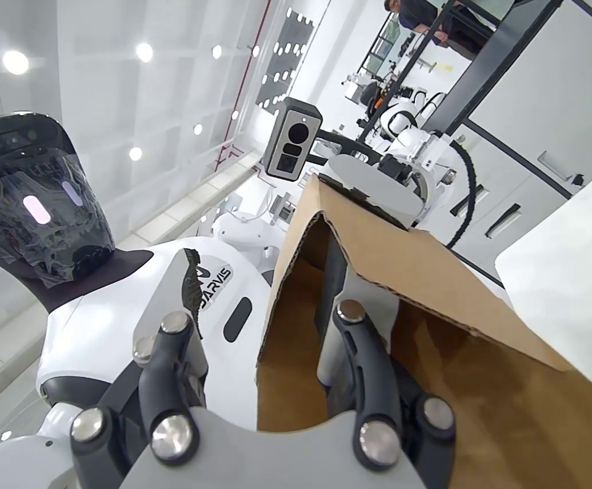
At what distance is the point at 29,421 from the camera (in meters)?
3.395

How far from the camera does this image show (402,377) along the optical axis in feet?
0.264

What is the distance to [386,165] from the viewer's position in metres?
0.196

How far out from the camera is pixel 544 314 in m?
0.489

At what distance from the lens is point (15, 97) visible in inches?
110.18

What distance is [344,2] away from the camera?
562.2 cm

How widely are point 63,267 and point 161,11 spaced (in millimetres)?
5089

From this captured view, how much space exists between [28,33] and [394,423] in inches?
178.40

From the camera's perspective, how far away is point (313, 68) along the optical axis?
6.295 metres

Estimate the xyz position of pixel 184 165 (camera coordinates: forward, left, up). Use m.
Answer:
(5.893, 2.467, 1.718)

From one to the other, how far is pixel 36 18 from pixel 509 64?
4.340 meters

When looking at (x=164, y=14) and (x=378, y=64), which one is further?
(x=378, y=64)

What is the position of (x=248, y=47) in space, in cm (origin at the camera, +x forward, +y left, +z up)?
(598.7, 106.4, 434.5)

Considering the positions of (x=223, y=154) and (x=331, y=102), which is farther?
(x=223, y=154)

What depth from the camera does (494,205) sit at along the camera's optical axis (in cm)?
95.0

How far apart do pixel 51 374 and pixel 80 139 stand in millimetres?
4564

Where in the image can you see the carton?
[498, 417]

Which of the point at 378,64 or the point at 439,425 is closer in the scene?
the point at 439,425
